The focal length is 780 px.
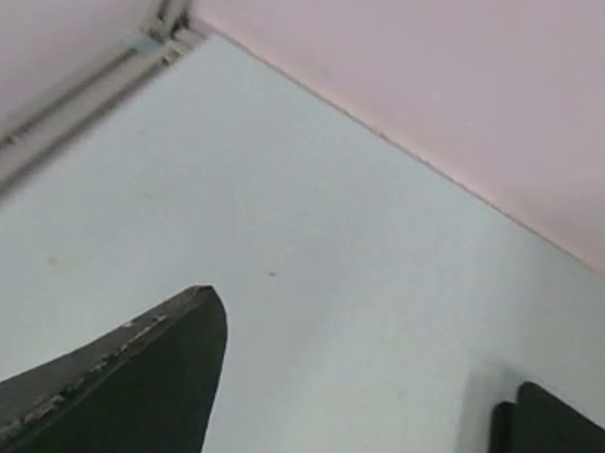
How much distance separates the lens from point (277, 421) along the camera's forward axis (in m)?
0.518

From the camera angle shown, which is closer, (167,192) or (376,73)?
(167,192)

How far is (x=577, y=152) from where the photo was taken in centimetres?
74.7

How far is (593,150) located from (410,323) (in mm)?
278

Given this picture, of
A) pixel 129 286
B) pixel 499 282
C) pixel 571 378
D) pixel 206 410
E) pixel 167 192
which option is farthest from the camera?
pixel 499 282

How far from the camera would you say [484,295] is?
2.266ft

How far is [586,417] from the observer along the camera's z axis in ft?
1.981

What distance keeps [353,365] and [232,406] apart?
102 millimetres

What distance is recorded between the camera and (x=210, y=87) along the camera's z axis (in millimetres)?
733

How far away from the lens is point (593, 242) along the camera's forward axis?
31.38 inches

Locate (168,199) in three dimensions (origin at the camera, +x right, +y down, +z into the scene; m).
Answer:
(-0.097, -0.021, 0.616)

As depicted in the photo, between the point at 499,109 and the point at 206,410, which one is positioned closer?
the point at 206,410

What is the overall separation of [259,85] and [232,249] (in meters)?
0.226

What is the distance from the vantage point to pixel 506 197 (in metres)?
0.804

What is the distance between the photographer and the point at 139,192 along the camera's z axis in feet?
1.996

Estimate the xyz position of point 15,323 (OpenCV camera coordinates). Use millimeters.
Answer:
(-164, 57, 496)

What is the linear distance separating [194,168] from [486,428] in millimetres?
309

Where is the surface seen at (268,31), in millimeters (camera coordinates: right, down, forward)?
(-32, -197, 803)

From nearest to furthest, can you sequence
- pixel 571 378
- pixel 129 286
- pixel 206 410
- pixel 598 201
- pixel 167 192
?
pixel 206 410 → pixel 129 286 → pixel 167 192 → pixel 571 378 → pixel 598 201

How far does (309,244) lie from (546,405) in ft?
0.752

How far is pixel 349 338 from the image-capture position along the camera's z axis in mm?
592

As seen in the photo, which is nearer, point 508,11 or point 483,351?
point 483,351

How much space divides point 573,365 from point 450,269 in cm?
14.2
